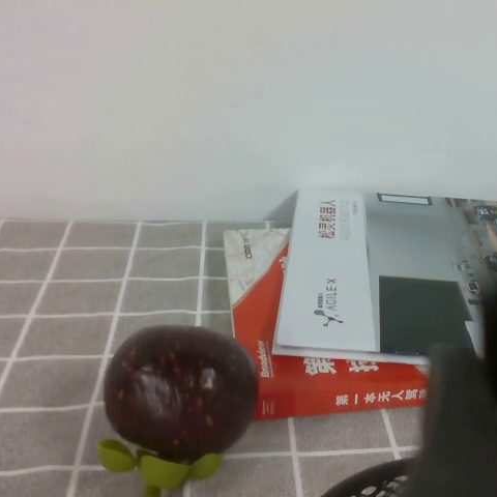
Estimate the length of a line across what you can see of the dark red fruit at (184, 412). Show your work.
Real span ≈ 6.1 cm
Edge pixels: (105, 406), (251, 417)
Span in pixels = sqrt((251 - 105)^2 + (417 - 406)^2) = 146 px
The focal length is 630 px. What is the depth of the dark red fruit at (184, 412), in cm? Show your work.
Depth = focal length * real span / span in pixels = 630 * 6.1 / 146 = 26.3 cm
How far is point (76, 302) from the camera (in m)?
0.402
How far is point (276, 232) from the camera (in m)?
0.464
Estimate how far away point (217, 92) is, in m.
0.427
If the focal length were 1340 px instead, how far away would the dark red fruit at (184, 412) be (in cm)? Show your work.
Depth = focal length * real span / span in pixels = 1340 * 6.1 / 146 = 56.0 cm
